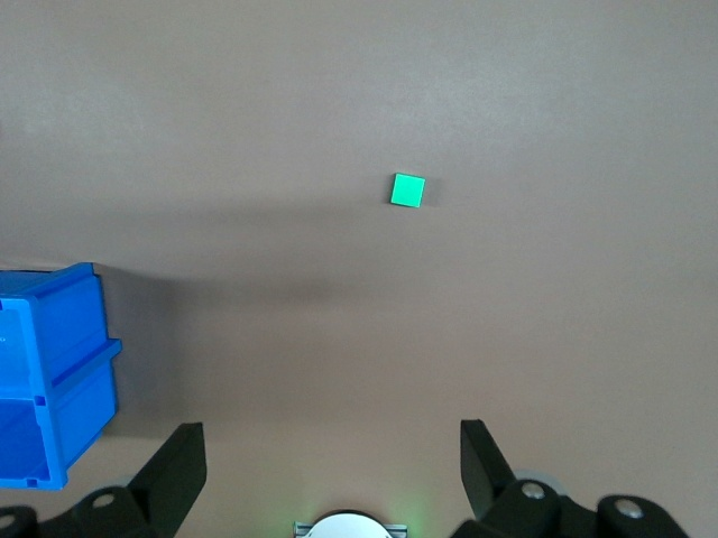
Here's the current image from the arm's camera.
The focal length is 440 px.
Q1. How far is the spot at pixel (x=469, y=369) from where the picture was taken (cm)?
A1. 61.3 centimeters

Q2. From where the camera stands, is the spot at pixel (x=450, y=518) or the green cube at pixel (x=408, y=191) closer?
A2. the green cube at pixel (x=408, y=191)

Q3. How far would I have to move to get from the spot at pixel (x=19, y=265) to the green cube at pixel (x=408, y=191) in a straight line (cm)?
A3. 55.7 centimeters

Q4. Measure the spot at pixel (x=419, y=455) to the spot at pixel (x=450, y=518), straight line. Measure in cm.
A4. 12.8 centimeters

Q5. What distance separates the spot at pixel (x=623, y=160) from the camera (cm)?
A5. 52.5 centimeters

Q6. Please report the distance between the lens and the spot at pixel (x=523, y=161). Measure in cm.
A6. 53.3 centimeters

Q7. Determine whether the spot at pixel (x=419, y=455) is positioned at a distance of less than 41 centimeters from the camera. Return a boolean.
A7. false

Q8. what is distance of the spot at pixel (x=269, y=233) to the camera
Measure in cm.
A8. 57.7 centimeters

